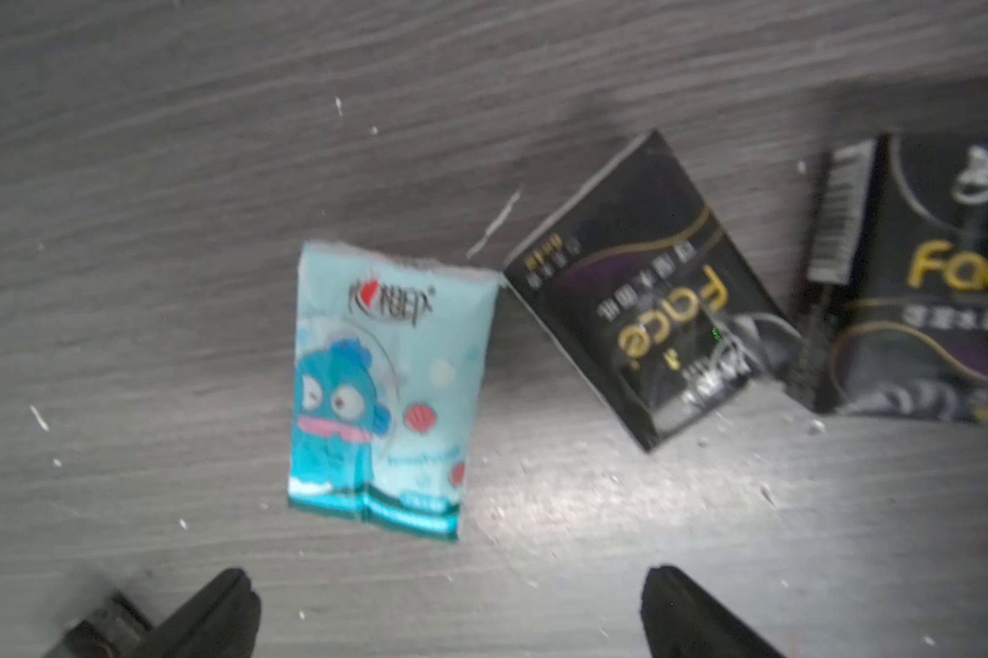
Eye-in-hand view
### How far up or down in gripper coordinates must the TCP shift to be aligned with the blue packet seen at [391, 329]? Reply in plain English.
In the gripper's own frame, the vertical correction needed to align with the blue packet seen at [391, 329] is 0.047 m up.

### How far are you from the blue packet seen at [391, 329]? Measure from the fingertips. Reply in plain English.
The Euclidean distance from the gripper fingertips to the blue packet seen at [391, 329] is 0.059 m.

